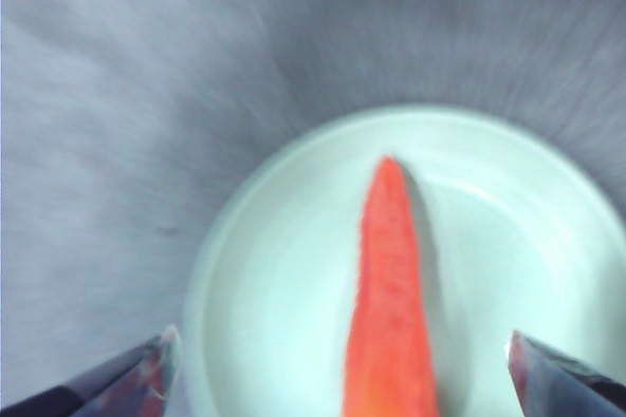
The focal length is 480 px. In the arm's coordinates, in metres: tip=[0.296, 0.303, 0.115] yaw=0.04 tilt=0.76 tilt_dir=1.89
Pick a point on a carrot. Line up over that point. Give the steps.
Carrot: at (391, 317)
Spot straight below the gripper: (383, 367)
Offset right in the picture ≈ 0.003 m
Offset up in the picture ≈ 0.021 m
Picture right, in the arm's axes = (cos(yaw), sin(yaw)) = (cos(0.04), sin(0.04)) = (0.999, 0.040)
Picture up, in the arm's axes = (-sin(yaw), cos(yaw)) = (-0.040, 0.999)
Move = offset right × picture right + offset up × picture up = 0.003 × (0.999, 0.040) + 0.021 × (-0.040, 0.999) = (0.002, 0.021) m
Target = tip + move = (0.296, 0.303) + (0.002, 0.021) = (0.298, 0.324) m
Distance to move = √(0.002² + 0.021²) = 0.021 m
Lined up already (within 0.02 m)? 0.021 ≥ 0.02, so no
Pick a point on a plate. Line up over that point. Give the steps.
Plate: at (274, 306)
Spot straight below the gripper: (383, 367)
Offset right in the picture ≈ -0.064 m
Offset up in the picture ≈ 0.037 m
Picture right, in the arm's axes = (cos(yaw), sin(yaw)) = (cos(0.04), sin(0.04)) = (0.999, 0.040)
Picture up, in the arm's axes = (-sin(yaw), cos(yaw)) = (-0.040, 0.999)
Move = offset right × picture right + offset up × picture up = -0.064 × (0.999, 0.040) + 0.037 × (-0.040, 0.999) = (-0.065, 0.034) m
Target = tip + move = (0.296, 0.303) + (-0.065, 0.034) = (0.231, 0.337) m
Distance to move = √((-0.065)² + 0.034²) = 0.073 m
Lined up already (within 0.02 m)? 0.073 ≥ 0.02, so no
